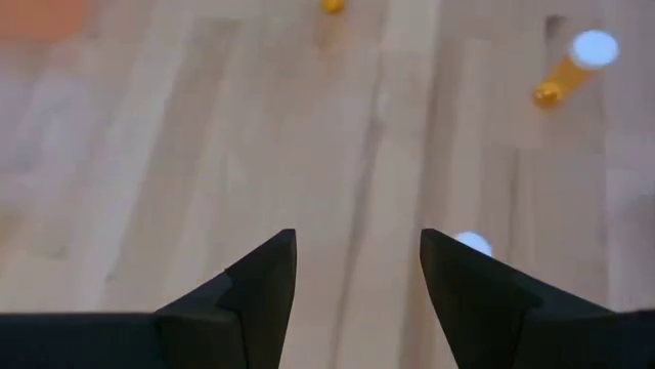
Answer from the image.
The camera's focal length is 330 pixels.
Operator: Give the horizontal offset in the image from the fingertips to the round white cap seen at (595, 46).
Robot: Should be 16.4 centimeters right.
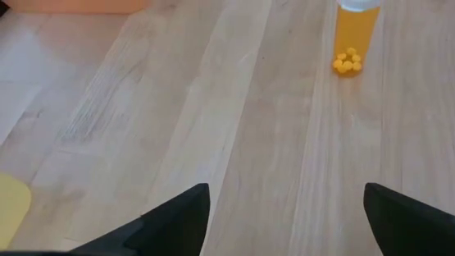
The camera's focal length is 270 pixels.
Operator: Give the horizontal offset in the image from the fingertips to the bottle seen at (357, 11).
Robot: Should be 4.0 centimeters right.
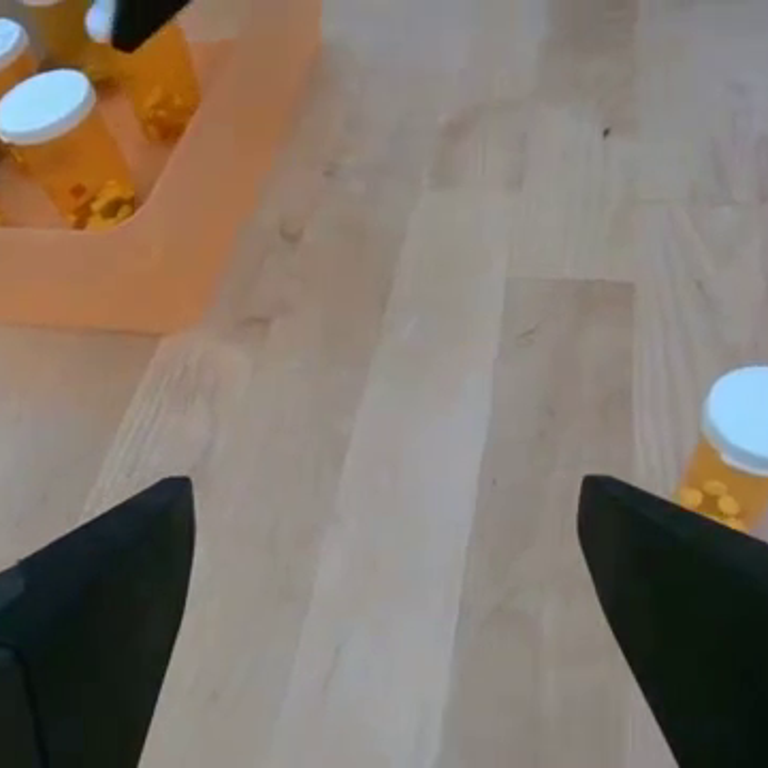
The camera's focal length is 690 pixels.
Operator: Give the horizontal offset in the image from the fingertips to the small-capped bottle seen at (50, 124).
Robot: Should be 12.7 centimeters left.
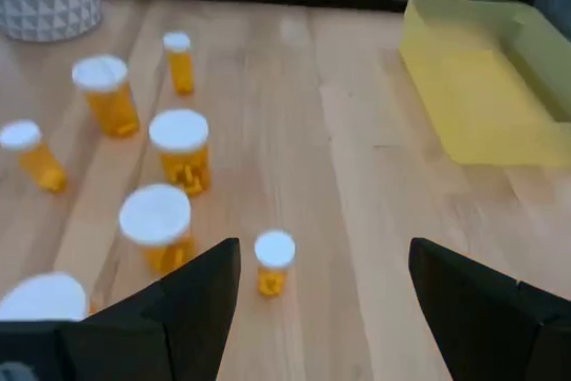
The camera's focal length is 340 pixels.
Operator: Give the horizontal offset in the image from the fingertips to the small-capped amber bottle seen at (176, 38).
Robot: Should be 13.0 centimeters left.
